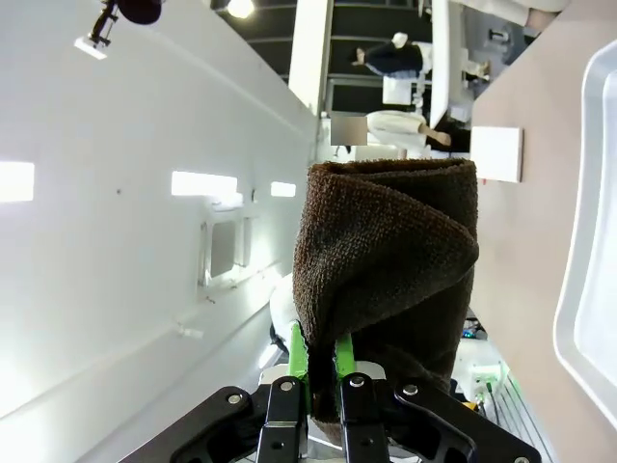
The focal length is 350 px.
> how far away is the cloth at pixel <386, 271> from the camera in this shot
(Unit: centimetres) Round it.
13 cm.
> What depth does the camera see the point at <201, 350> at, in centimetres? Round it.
About 313 cm.
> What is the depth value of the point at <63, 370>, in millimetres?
Maybe 1576 mm.
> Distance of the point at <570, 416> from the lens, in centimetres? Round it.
Approximately 30 cm.
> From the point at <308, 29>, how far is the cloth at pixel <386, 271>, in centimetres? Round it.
Somewhere around 629 cm.
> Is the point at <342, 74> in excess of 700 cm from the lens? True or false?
false
